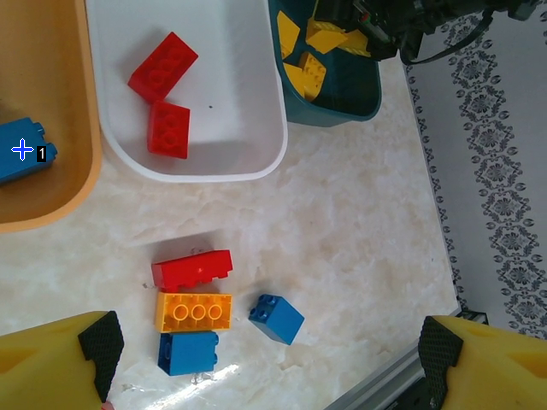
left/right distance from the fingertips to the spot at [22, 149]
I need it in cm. 16.8 cm to the left
